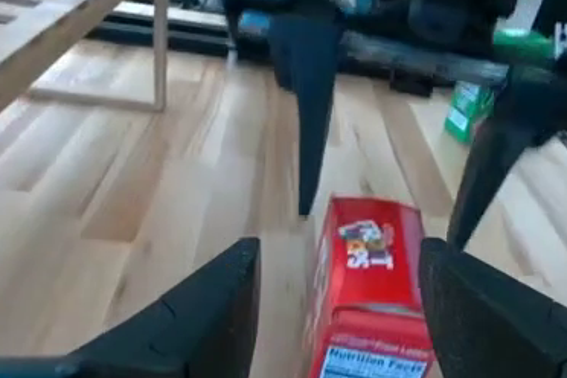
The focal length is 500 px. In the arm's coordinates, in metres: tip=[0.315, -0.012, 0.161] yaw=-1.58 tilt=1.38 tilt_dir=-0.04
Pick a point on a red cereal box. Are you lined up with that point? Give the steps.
Red cereal box: pixel (368, 342)
Spot straight below the gripper: below the image
Offset right in the image ≈ 0.021 m
Offset up in the image ≈ 0.031 m
Image right, in the arm's axes = (cos(yaw), sin(yaw)) = (cos(-1.58), sin(-1.58)) = (-0.009, -1.000)
Image up, in the arm's axes = (-sin(yaw), cos(yaw)) = (1.000, -0.009)
Move = offset right × image right + offset up × image up = 0.021 × (-0.009, -1.000) + 0.031 × (1.000, -0.009) = (0.031, -0.021) m
Goal = tip + move = (0.315, -0.012) + (0.031, -0.021) = (0.346, -0.033) m
Length of the move = √(0.031² + (-0.021)²) = 0.037 m
Lined up (within 0.02 m)? 0.037 ≥ 0.02, so no
